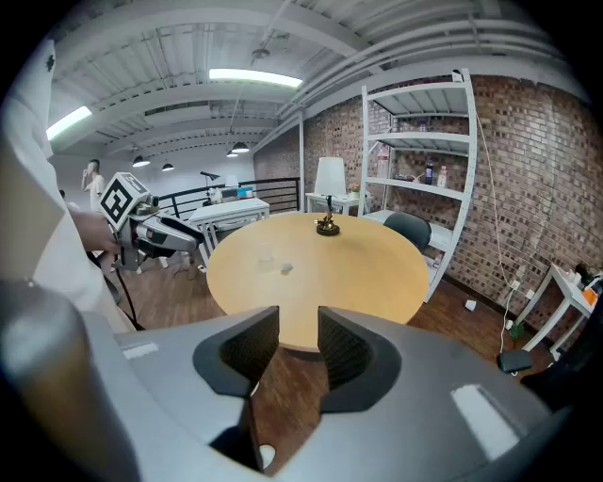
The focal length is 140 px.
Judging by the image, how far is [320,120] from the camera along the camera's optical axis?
7.882 ft

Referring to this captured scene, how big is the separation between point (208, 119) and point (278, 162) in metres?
2.494

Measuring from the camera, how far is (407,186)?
1029mm

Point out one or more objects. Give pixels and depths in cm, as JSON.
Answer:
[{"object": "cup", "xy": [267, 258], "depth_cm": 54.5}]

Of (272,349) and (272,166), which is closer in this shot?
(272,349)

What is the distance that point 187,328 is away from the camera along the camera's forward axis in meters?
0.061

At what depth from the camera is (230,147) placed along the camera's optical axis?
502.6 centimetres

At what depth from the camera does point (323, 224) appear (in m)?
0.758

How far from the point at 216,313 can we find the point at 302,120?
13.010 feet

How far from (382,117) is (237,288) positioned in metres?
2.513

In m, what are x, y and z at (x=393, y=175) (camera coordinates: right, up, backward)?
(1.254, 0.869, -1.658)

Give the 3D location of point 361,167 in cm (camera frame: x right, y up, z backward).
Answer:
(96.1, 116.2, -205.7)

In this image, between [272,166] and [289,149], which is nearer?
[289,149]

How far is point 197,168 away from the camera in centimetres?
464.4

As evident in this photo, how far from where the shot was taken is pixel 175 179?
4.320 meters

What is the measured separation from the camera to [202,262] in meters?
1.809

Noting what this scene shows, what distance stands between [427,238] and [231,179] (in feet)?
8.127

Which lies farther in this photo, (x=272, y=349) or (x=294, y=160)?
(x=294, y=160)
